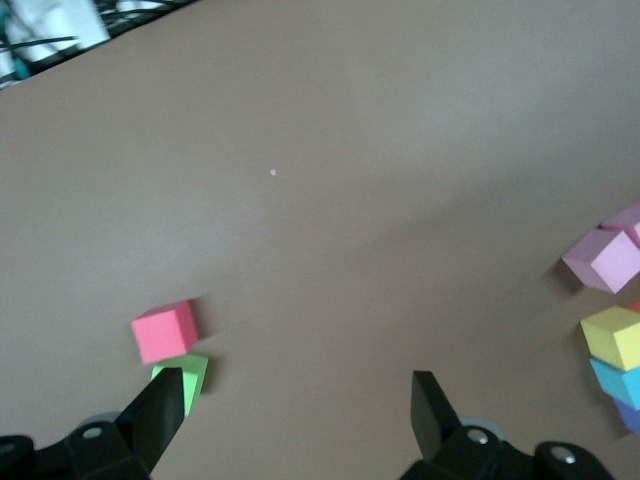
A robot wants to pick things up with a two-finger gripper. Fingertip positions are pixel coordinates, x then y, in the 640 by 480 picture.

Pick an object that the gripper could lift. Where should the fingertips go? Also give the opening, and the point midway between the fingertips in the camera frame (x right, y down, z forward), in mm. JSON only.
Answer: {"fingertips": [[140, 313], [196, 345]], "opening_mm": 90, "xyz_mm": [-216, 119, 539]}

